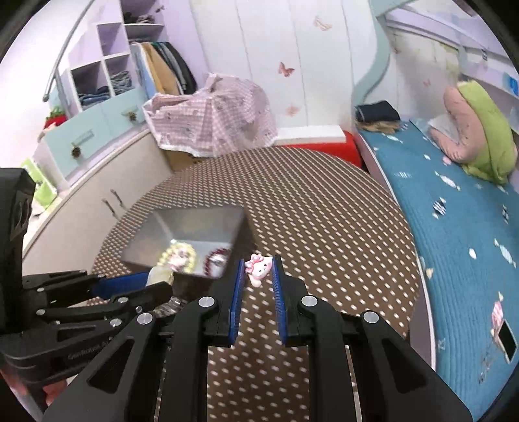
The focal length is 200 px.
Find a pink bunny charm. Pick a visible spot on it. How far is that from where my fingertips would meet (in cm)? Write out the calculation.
Where the fingertips would meet: at (257, 271), depth ≈ 12.9 cm
Pink bunny charm: at (258, 268), depth ≈ 13.0 cm
Forward = object depth - fingertip depth = 13.0 - 12.9 = 0.1 cm
Right of the fingertips ≈ 0.1 cm
Down from the fingertips ≈ -0.2 cm
Distance = sqrt(forward^2 + right^2 + down^2) = sqrt(0.1^2 + 0.1^2 + (-0.2)^2) = 0.2 cm
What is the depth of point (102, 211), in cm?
74.0
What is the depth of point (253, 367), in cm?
15.0
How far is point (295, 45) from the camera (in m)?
1.082
